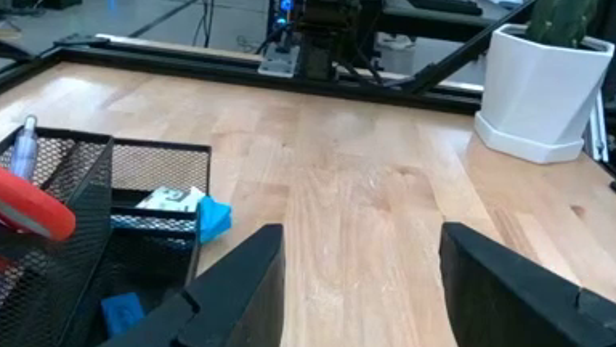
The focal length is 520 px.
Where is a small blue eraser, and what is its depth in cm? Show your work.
Position in the image: (122, 307)
Opposite edges: (104, 319), (141, 309)
Apparent span = √((141 - 104)² + (319 - 309)²) = 38 px
True span ≈ 2.0 cm
Distance from the camera = focal length × true span / apparent span = 520 × 2.0 / 38 = 27.4 cm
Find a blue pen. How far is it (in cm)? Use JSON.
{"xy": [26, 143], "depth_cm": 25.8}
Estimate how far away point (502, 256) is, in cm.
8.5
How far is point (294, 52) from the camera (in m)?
0.845
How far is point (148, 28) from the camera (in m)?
4.493
